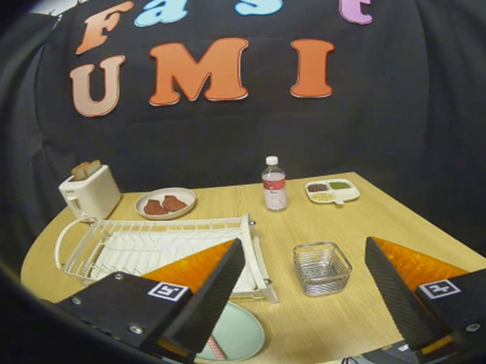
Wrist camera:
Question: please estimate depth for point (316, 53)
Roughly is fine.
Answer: 0.70 meters

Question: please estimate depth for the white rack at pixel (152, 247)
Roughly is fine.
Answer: 0.54 meters

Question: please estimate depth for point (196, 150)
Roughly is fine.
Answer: 0.86 meters

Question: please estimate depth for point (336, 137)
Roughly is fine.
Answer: 0.85 meters

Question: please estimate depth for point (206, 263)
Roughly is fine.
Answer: 0.12 meters

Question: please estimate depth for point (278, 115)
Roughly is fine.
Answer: 0.81 meters

